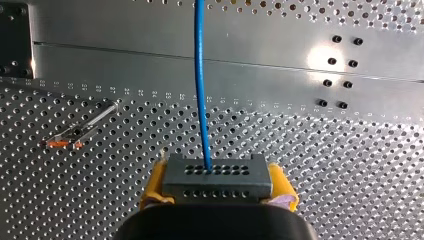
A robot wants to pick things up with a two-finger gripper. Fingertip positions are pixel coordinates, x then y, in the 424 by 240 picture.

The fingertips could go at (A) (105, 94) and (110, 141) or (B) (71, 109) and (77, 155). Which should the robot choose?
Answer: B

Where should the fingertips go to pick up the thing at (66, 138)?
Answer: [[40, 133], [111, 134]]

